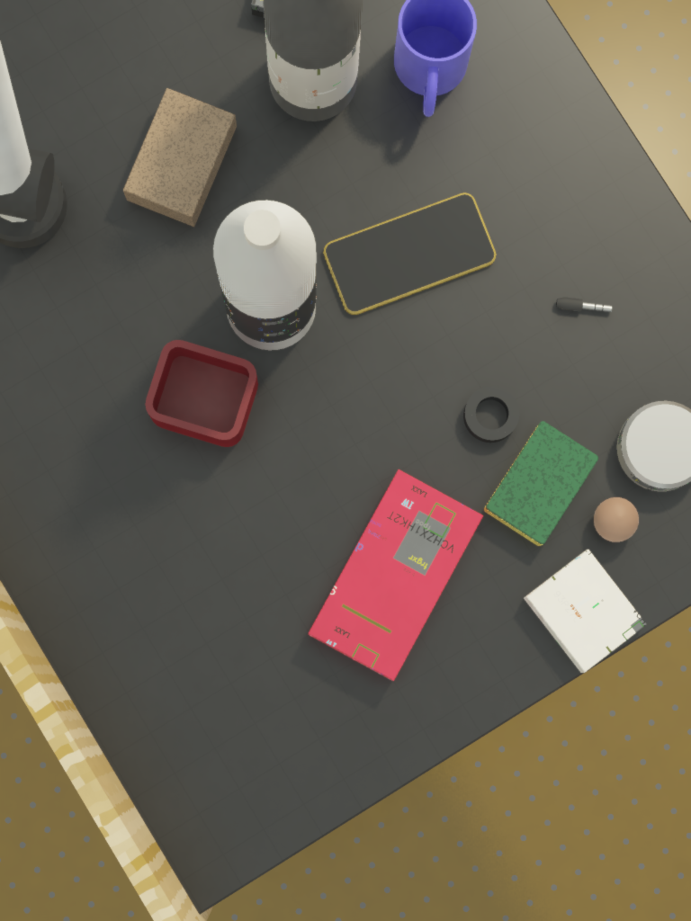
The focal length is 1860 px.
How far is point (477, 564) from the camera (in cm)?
179.4
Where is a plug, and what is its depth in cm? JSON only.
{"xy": [580, 305], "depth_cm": 181.4}
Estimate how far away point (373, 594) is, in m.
1.753
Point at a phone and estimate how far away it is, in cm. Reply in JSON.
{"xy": [409, 254], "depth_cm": 182.2}
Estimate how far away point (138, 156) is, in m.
1.798
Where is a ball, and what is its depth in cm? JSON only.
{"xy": [615, 519], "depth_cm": 175.9}
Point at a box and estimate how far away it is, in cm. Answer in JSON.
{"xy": [585, 611], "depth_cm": 176.3}
